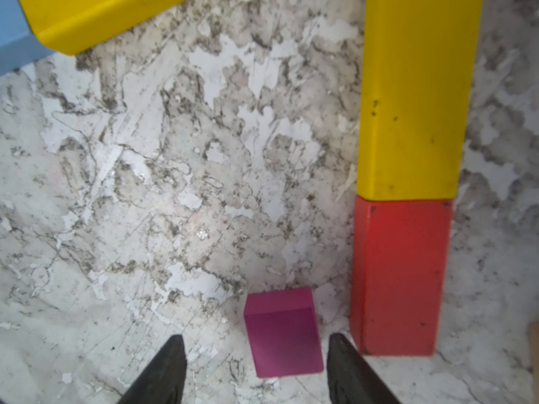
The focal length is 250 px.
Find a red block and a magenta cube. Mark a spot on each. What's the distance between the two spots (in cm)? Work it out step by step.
Red block: at (400, 273), depth: about 9.3 cm
Magenta cube: at (282, 334), depth: about 10.4 cm
Difference across the image: about 5.0 cm
Depth difference = 10.4 - 9.3 = 1.1 cm
Distance = sqrt(difference across the image^2 + depth difference^2) = sqrt(5.0^2 + 1.1^2) = 5.1 cm
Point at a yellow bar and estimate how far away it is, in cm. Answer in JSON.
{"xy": [415, 92], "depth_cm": 7.9}
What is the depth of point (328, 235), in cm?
10.8
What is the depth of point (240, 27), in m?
0.093
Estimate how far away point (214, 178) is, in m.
0.107
